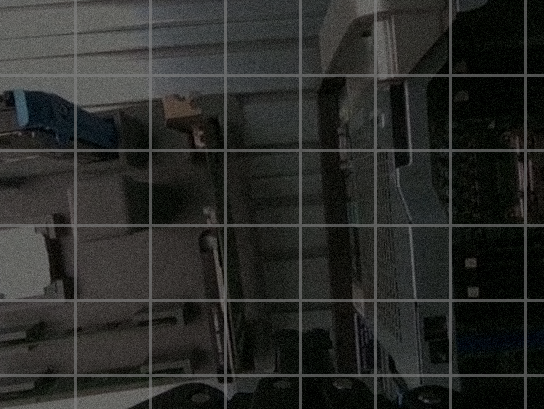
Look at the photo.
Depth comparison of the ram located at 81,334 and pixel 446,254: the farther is the ram located at 81,334.
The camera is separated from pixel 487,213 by 35 cm.
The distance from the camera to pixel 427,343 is 21 cm.
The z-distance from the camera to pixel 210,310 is 29 cm.
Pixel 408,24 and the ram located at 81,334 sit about 29 cm from each other.
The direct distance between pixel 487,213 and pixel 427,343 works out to 18 cm.
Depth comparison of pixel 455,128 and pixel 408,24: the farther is pixel 455,128.
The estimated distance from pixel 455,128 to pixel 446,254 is 18 cm.
